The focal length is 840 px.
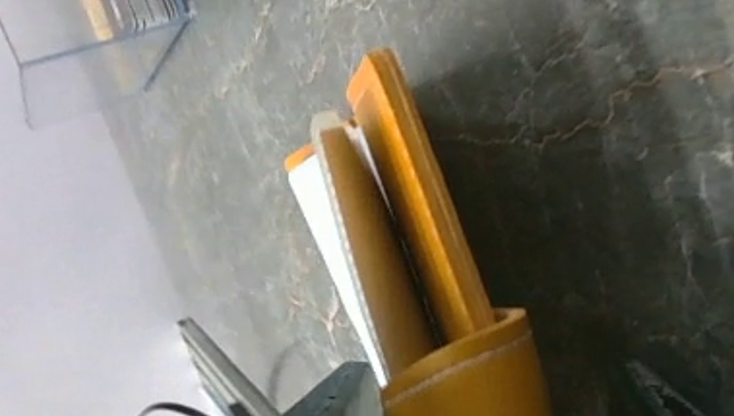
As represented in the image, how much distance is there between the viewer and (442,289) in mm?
135

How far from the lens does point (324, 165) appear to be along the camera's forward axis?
0.148m

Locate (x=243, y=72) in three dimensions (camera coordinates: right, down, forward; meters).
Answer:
(-0.041, -0.046, 0.304)

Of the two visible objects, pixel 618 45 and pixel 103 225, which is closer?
pixel 618 45

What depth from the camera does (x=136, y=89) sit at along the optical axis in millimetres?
489

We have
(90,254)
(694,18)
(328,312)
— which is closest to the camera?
(694,18)

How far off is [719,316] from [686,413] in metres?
0.017

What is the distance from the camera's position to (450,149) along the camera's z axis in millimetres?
178

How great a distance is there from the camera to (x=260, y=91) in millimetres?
292

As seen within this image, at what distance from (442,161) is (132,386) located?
29.85 inches

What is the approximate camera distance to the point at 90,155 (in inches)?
32.81

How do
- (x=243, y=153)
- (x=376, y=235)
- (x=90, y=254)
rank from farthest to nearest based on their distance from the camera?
(x=90, y=254)
(x=243, y=153)
(x=376, y=235)

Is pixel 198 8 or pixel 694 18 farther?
pixel 198 8

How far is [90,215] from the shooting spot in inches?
33.05

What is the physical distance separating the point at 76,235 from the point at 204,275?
0.999ft

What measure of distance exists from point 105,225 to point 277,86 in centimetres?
61.7

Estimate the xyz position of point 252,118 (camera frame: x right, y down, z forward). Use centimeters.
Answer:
(-3.9, -3.1, 31.2)

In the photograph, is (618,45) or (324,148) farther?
(324,148)

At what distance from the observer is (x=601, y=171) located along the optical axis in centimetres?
13.1

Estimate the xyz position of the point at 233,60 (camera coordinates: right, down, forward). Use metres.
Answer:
(-0.045, -0.051, 0.309)

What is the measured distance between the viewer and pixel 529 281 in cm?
16.6

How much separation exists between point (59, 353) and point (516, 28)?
0.789m

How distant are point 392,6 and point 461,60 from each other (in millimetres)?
26
